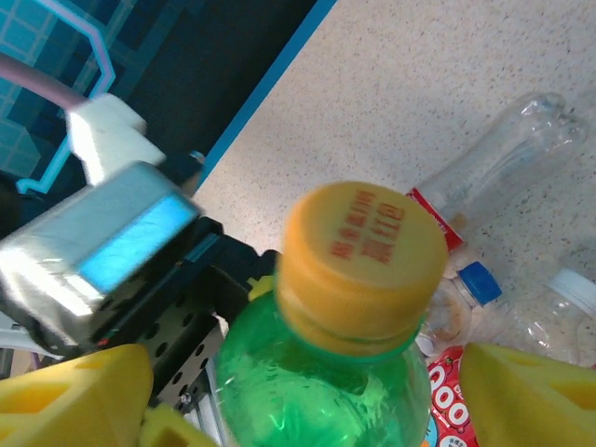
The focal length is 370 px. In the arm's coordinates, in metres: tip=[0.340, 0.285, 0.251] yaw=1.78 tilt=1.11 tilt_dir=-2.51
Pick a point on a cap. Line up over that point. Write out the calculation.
Cap: at (363, 247)
Going straight down, the gripper lands at: (304, 362)
Error right in the picture ~ 0.034 m
Error up in the picture ~ 0.014 m
Picture right, in the arm's axes = (cos(yaw), sin(yaw)) = (cos(1.78), sin(1.78)) = (-0.208, 0.978)
Picture up, in the arm's axes = (-sin(yaw), cos(yaw)) = (-0.978, -0.208)
Move = error right * picture right + error up * picture up = 0.034 * (-0.208, 0.978) + 0.014 * (-0.978, -0.208) = (-0.021, 0.030) m
New position = tip + move = (0.340, 0.285) + (-0.021, 0.030) = (0.319, 0.315) m
Length of the move = sqrt((-0.021)**2 + 0.030**2) = 0.037 m
Already lined up (within 0.02 m)? 0.037 >= 0.02, so no
